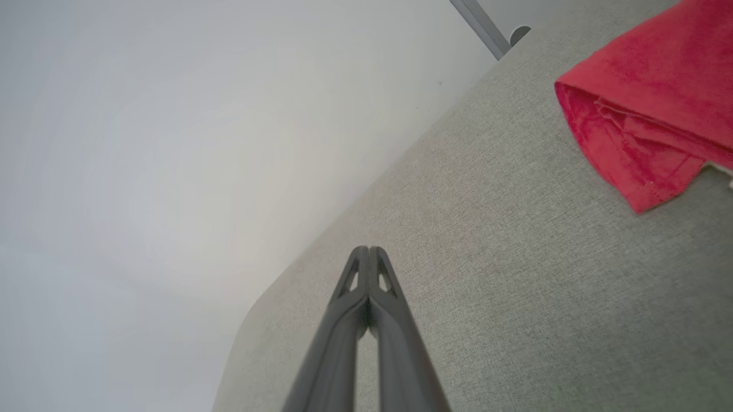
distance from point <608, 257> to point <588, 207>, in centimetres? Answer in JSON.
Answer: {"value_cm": 3.3}
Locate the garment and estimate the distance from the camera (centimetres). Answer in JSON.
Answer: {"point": [647, 114], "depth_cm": 14.3}
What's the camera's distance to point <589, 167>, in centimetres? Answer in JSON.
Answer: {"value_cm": 18.0}
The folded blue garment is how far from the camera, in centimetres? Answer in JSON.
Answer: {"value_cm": null}
